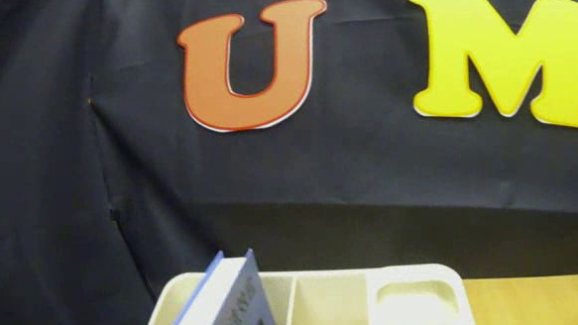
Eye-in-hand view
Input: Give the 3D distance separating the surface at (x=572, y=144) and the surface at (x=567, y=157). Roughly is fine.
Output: ~3 cm.
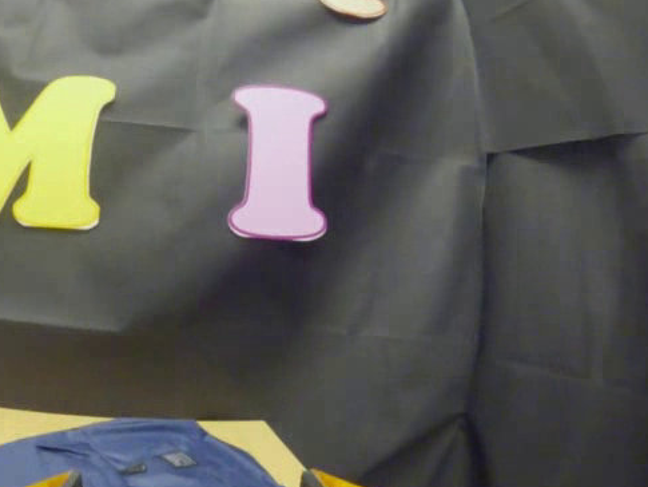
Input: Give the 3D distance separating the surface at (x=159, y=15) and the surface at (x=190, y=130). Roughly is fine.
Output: ~30 cm.
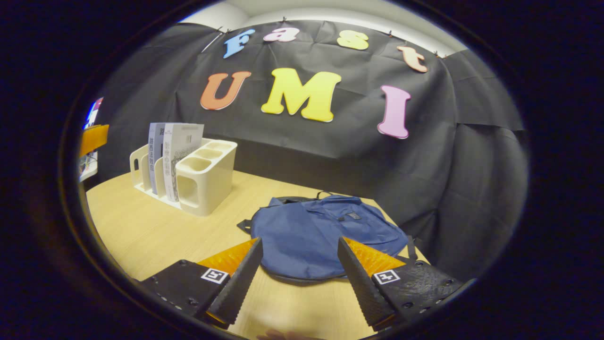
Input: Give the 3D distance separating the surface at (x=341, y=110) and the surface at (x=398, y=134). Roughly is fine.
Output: ~29 cm.
